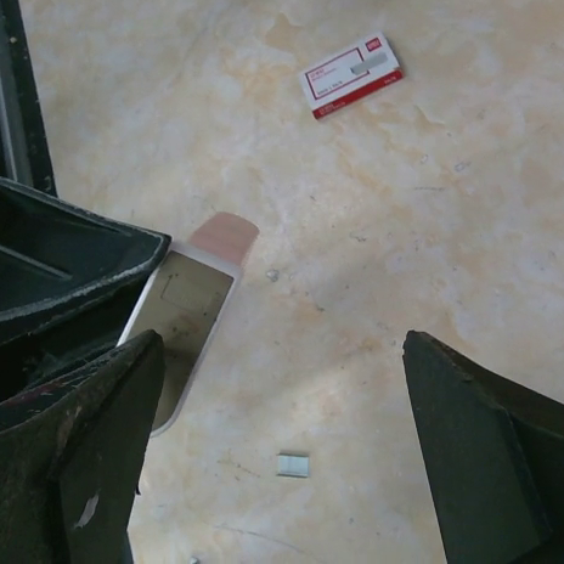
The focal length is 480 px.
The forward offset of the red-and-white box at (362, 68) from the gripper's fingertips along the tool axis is 249 millimetres.
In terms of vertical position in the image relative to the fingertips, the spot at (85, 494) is further down.
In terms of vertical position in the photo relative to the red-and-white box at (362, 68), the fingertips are further down.
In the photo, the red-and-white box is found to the right of the gripper.
